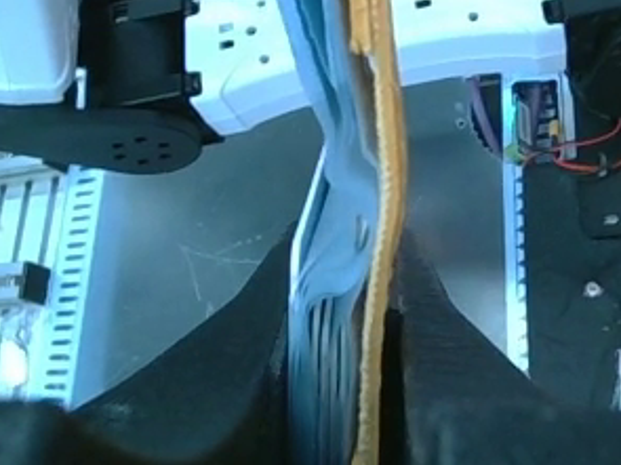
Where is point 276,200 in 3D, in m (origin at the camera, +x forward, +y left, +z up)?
(0.657, 0.022, 0.024)

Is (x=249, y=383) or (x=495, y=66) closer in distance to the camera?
(x=249, y=383)

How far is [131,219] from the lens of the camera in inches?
28.50

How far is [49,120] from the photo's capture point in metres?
0.46

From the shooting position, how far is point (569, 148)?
1.792 ft

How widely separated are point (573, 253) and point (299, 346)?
0.47 m

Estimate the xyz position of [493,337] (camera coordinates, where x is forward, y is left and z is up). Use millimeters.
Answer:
(548, -111, -63)

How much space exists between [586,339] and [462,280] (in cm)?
8.7

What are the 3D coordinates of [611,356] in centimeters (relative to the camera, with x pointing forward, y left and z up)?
(50.7, -17.0, -7.0)

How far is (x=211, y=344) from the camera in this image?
9.7cm

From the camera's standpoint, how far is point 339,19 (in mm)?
80

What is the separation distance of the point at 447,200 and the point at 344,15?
20.31 inches

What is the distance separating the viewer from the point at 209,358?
92 millimetres

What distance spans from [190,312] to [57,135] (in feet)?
0.76

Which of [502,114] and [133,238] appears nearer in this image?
[502,114]

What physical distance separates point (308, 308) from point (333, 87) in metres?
0.03

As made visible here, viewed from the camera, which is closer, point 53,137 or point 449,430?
point 449,430

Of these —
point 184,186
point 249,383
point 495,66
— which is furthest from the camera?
point 184,186

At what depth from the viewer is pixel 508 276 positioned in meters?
0.55

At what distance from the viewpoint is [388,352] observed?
9.3 cm

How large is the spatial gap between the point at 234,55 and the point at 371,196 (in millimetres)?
385

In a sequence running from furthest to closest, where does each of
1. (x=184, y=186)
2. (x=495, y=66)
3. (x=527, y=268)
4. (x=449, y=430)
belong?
1. (x=184, y=186)
2. (x=527, y=268)
3. (x=495, y=66)
4. (x=449, y=430)

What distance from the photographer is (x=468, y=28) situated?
43.1cm
